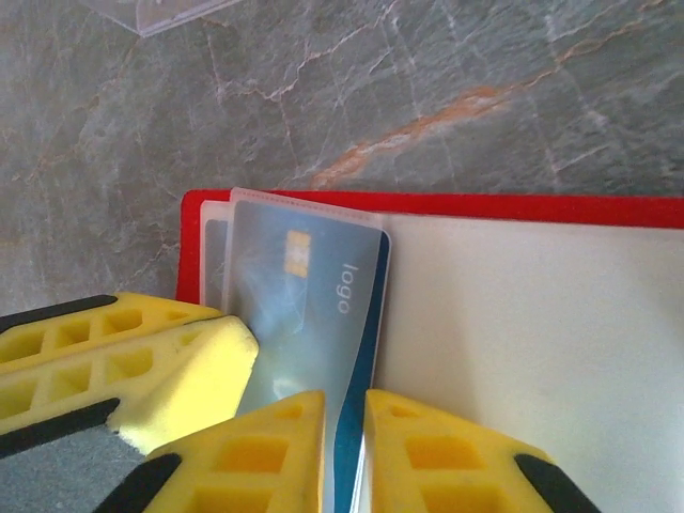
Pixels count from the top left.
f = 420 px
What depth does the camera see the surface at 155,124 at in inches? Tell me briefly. It's about 6.1 in away.
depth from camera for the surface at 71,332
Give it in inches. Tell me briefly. Maybe 4.4 in.
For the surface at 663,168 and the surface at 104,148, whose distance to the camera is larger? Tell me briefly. That would be the surface at 104,148.
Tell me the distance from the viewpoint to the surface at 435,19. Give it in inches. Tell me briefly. About 3.5 in.
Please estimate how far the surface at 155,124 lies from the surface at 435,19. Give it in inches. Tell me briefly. They're about 4.4 in apart.
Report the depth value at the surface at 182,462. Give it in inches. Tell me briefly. Its depth is about 2.4 in.
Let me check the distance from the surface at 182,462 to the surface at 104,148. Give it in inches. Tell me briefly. It comes to 6.4 in.
